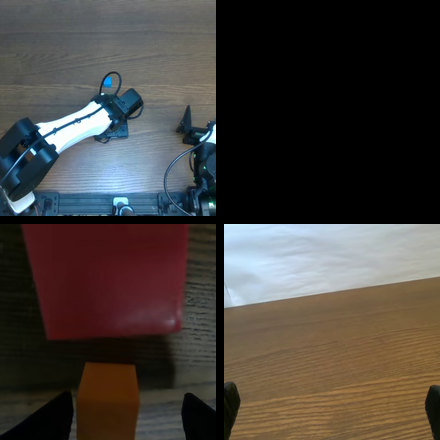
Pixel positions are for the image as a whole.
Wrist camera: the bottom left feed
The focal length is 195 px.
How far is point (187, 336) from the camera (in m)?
0.096
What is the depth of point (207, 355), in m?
0.101
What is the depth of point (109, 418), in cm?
8.0
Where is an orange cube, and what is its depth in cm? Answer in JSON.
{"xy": [107, 398], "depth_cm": 7.9}
